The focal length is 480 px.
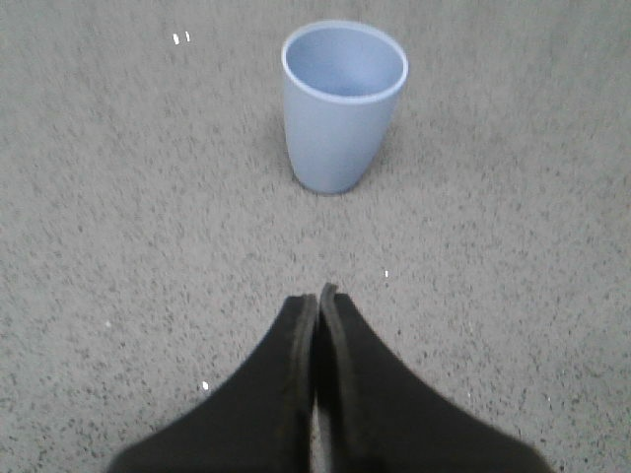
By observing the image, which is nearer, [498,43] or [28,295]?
[28,295]

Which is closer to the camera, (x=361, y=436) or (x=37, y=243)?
(x=361, y=436)

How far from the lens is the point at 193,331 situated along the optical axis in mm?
292

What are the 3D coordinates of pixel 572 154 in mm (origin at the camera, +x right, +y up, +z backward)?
(215, 51, -409)

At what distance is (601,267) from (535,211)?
0.059 metres

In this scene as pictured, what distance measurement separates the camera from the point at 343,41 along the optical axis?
0.323 metres

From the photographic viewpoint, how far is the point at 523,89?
457 millimetres

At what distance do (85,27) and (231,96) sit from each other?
0.542ft

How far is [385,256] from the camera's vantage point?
0.335 m

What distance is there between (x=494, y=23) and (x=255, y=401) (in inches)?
21.39

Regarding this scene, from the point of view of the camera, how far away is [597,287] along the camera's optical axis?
13.23 inches

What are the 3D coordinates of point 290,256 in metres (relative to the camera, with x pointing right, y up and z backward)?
(-0.018, -0.029, -0.329)

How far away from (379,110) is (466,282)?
0.436 feet

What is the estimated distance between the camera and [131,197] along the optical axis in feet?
1.134

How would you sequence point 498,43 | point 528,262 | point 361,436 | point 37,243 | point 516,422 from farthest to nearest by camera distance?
point 498,43 > point 528,262 > point 37,243 > point 516,422 > point 361,436

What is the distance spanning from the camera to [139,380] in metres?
0.273

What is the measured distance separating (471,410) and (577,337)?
0.091 meters

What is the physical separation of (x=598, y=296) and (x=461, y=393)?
127 mm

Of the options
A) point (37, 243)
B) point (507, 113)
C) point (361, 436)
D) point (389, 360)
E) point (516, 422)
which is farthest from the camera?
point (507, 113)

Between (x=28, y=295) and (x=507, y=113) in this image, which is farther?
(x=507, y=113)

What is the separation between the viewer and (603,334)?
0.316 m

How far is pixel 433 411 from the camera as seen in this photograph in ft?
0.227

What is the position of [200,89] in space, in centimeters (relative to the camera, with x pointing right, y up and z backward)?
(-10.0, 10.8, -41.9)
